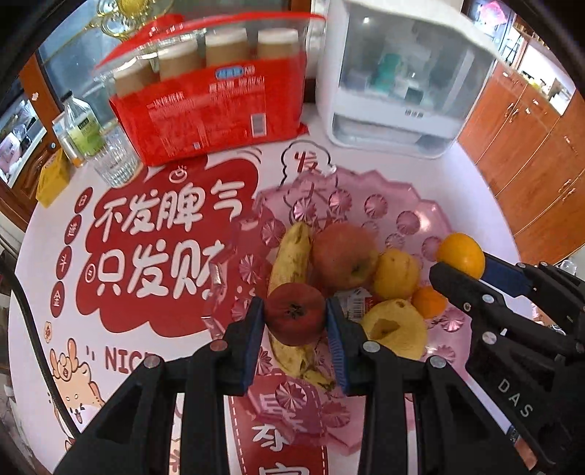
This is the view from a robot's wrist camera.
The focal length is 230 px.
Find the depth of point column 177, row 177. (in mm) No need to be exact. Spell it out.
Three hundred fourteen millimetres.
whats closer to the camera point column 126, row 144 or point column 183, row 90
Point column 183, row 90.
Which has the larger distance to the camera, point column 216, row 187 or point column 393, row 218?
Point column 216, row 187.
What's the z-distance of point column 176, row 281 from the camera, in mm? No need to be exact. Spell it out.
Two hundred forty-five millimetres.
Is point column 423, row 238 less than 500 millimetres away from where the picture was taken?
Yep.
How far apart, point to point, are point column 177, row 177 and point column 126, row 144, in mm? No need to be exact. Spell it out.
One hundred thirty-five millimetres.
